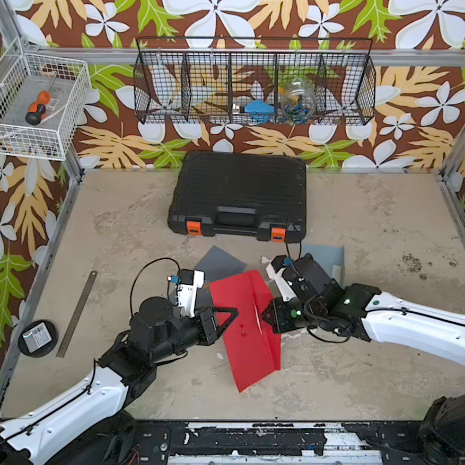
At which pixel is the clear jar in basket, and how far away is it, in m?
(298, 97), 0.997 m
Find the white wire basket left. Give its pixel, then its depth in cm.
(31, 105), 82.2 cm
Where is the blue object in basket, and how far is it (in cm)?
(260, 112), 95.9 cm
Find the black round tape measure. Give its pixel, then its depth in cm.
(38, 337), 87.9 cm
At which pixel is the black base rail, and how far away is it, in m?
(151, 445), 0.757 m
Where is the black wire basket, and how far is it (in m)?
(208, 80), 0.983 m
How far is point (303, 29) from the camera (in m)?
0.916
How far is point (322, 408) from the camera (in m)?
0.807
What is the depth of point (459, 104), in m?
1.086
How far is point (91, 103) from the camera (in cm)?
107.8
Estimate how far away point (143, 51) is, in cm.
92.8
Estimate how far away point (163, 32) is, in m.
0.920
